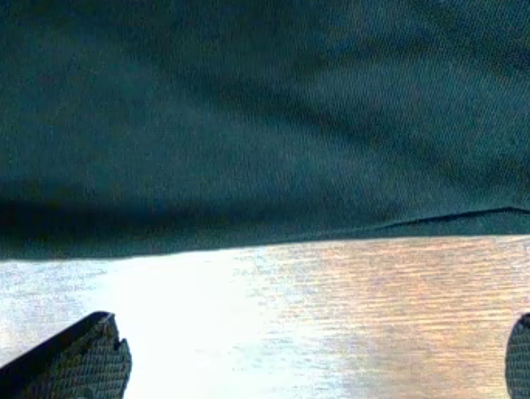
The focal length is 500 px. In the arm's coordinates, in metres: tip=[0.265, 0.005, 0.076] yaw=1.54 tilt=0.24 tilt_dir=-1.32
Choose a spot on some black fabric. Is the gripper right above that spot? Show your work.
Black fabric: pixel (180, 64)
Going straight down, the gripper lands at: (374, 143)
Error right in the image ≈ -0.069 m
Error up in the image ≈ 0.021 m
Image right, in the arm's axes = (cos(yaw), sin(yaw)) = (cos(1.54), sin(1.54)) = (0.031, 1.000)
Image up, in the arm's axes = (-sin(yaw), cos(yaw)) = (-1.000, 0.031)
Move = error right × image right + error up × image up = -0.069 × (0.031, 1.000) + 0.021 × (-1.000, 0.031) = (-0.023, -0.068) m
Target = tip + move = (0.265, 0.005) + (-0.023, -0.068) = (0.242, -0.063) m
Distance to move = √((-0.023)² + (-0.068)²) = 0.072 m
Lined up (within 0.02 m)? 0.072 ≥ 0.02, so no
